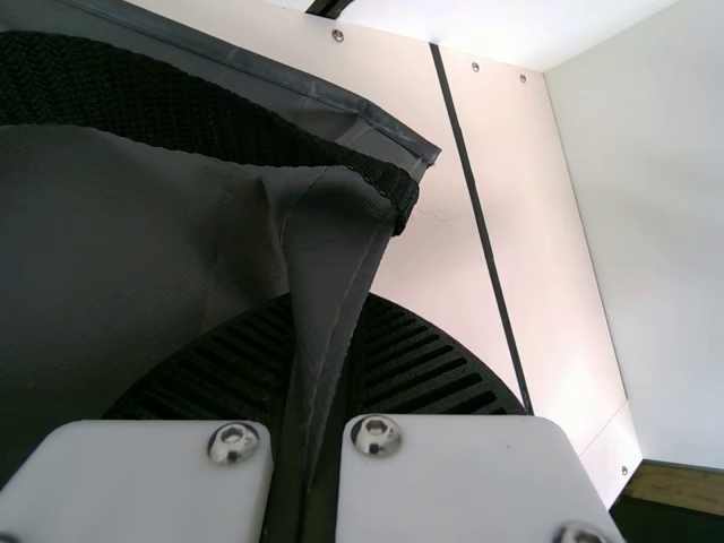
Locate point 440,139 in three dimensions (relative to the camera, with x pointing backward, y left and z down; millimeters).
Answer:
(-527, -94, -149)

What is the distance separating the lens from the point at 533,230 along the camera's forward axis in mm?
626

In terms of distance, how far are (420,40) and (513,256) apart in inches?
11.62

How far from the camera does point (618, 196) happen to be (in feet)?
2.27

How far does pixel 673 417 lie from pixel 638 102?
1.608 ft

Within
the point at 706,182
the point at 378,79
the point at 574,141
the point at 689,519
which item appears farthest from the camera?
the point at 689,519

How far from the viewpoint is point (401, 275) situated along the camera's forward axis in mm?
445

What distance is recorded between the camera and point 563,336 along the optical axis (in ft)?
2.07

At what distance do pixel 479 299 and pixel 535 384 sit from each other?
14.8 cm

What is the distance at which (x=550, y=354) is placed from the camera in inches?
23.51

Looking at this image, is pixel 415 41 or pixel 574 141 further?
pixel 574 141

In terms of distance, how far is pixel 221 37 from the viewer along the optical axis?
365 mm

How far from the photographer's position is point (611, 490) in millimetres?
663

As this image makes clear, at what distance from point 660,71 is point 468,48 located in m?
0.29

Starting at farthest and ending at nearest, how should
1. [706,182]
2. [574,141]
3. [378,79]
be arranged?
[574,141] → [706,182] → [378,79]

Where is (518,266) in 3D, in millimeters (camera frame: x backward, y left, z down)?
(-585, -208, 2)

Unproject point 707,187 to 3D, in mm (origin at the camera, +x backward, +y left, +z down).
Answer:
(-607, -481, -108)

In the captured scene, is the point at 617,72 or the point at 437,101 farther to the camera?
the point at 617,72

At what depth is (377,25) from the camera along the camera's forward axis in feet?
1.58

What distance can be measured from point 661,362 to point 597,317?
11.3cm

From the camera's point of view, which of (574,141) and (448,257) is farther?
(574,141)

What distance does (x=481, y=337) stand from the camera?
20.03 inches

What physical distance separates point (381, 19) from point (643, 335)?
611mm
